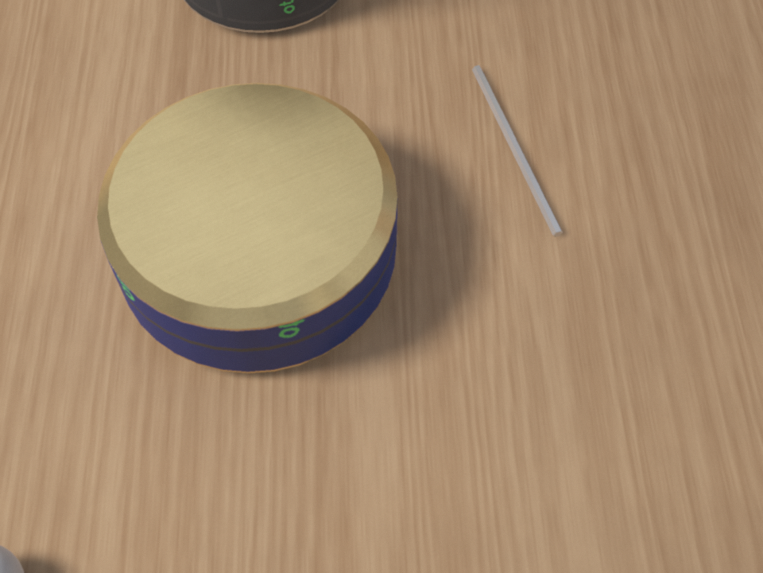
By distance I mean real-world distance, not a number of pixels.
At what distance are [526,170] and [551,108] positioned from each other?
31 millimetres

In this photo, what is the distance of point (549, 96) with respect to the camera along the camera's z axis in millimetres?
339

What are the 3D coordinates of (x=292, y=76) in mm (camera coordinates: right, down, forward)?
(-31, -73, 343)

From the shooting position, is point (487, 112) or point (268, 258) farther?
point (487, 112)

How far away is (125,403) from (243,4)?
0.144 metres

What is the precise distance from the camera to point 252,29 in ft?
1.140

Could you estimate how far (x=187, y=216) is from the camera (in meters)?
0.272

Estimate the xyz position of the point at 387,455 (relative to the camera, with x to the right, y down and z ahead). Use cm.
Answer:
(0.2, 4.7, 27.4)

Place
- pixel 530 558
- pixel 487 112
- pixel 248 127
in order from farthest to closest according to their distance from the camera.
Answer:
pixel 487 112, pixel 248 127, pixel 530 558

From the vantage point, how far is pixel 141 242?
0.267 meters

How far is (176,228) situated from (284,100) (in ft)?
0.174

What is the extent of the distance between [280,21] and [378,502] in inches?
6.85

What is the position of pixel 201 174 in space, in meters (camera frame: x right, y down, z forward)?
(-0.051, -0.032, 0.279)

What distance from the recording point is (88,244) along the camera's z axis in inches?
12.14

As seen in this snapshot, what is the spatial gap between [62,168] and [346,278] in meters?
0.118

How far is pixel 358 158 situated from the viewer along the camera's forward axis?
28.2 centimetres

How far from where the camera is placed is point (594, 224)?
31.2 cm

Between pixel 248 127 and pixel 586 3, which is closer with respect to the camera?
pixel 248 127

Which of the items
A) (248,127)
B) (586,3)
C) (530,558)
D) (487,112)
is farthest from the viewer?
(586,3)

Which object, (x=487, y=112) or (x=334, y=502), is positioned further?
(x=487, y=112)

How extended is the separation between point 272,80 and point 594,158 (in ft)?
0.373

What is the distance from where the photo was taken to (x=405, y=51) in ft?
1.147

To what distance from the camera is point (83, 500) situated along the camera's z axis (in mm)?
267
